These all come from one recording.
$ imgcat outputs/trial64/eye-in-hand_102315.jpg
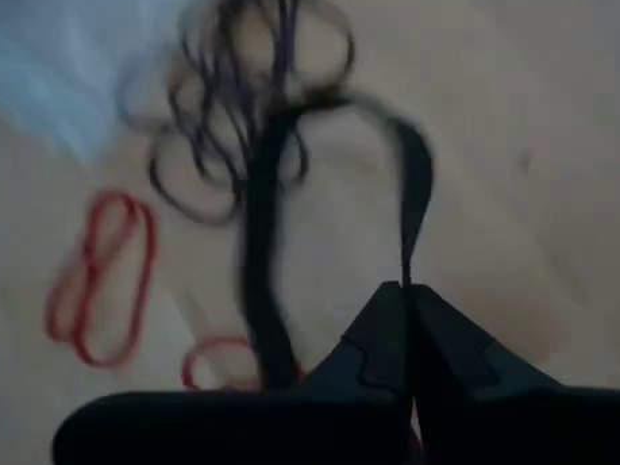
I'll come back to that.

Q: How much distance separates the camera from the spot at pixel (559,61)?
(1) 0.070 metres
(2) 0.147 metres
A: (2)
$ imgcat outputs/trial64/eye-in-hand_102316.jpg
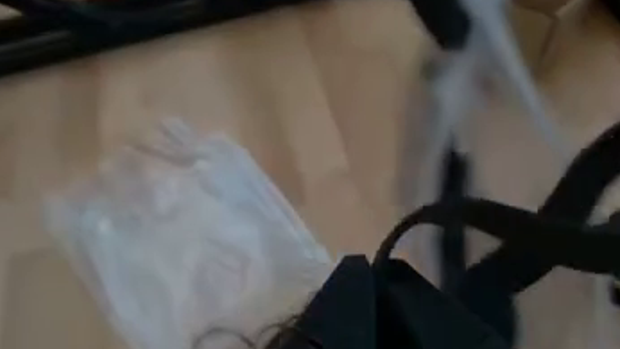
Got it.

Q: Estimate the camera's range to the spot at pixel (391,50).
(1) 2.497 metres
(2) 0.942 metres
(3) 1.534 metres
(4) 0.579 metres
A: (4)
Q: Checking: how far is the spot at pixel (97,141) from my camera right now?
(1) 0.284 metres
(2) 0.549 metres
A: (2)
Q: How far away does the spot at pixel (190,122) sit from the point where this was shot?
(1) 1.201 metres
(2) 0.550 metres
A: (2)
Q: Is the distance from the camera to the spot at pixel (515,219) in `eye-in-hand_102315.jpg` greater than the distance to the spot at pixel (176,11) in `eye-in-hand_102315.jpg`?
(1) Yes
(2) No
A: (2)
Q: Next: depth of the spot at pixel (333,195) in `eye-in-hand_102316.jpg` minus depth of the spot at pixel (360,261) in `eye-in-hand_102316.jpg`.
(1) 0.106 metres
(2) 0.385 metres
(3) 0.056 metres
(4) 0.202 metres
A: (2)
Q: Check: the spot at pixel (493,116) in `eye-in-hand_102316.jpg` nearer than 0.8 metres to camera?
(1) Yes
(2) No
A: (1)
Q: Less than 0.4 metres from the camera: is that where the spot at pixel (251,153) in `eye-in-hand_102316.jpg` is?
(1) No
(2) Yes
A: (1)
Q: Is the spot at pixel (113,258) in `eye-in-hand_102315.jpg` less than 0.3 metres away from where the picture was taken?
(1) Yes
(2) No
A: (1)
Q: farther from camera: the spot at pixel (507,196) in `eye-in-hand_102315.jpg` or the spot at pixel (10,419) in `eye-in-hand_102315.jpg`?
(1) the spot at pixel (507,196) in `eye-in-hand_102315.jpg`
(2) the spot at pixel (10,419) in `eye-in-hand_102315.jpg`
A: (2)
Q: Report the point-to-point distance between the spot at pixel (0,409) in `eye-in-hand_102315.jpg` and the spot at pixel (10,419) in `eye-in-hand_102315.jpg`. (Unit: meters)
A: 0.007 metres.
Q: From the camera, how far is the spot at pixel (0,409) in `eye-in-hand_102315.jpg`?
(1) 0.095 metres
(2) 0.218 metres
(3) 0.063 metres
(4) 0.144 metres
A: (2)
